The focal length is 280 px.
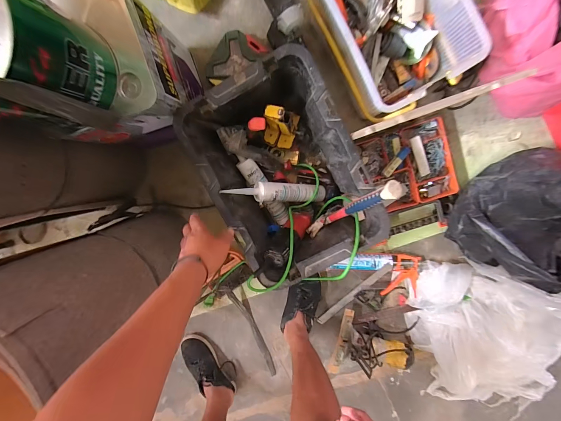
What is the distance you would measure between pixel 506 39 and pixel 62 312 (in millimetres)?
1011

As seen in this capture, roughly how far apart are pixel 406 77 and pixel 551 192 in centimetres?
45.1

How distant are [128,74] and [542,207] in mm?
977

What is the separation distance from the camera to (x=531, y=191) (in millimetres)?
673

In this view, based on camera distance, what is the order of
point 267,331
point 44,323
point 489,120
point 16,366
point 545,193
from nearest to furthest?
point 16,366, point 44,323, point 545,193, point 489,120, point 267,331

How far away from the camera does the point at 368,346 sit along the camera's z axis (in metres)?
0.832

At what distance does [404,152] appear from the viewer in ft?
2.480

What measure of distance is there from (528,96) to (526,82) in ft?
0.114

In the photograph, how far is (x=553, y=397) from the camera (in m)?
0.983

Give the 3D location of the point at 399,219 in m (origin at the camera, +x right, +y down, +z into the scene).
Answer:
(0.355, 0.027, 0.827)

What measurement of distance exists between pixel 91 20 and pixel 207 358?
934mm

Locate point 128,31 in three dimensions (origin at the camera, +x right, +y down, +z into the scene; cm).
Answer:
(-27.5, -32.4, 49.9)

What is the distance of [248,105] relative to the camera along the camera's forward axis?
748 millimetres

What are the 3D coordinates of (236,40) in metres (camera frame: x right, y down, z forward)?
(-0.120, -0.466, 0.756)

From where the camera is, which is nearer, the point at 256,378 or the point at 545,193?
the point at 545,193

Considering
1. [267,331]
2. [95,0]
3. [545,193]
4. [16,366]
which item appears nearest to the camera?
[16,366]

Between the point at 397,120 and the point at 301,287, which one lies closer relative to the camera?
the point at 397,120

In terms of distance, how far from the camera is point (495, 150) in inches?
31.39

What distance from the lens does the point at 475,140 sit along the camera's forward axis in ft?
2.633

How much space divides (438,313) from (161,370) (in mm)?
811

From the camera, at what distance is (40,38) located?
340mm

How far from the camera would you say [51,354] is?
0.331m

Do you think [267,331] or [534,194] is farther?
[267,331]
